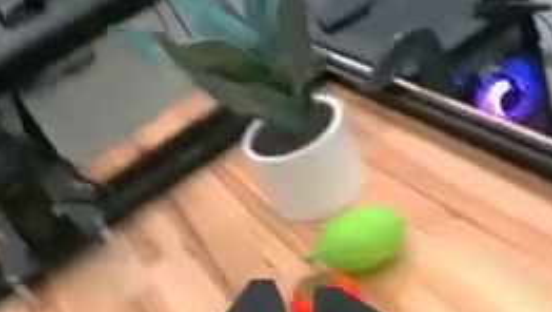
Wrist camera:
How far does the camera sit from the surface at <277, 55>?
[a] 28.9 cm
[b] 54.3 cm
[b] 54.3 cm
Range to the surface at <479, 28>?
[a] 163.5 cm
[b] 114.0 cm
[b] 114.0 cm
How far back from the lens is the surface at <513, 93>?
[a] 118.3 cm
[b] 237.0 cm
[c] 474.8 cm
[a] 118.3 cm
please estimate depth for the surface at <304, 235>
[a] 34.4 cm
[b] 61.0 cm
[b] 61.0 cm
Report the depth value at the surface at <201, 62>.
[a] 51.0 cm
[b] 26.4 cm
[a] 51.0 cm
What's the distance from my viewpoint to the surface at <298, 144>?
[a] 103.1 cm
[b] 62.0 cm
[b] 62.0 cm
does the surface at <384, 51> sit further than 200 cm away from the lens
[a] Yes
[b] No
[b] No
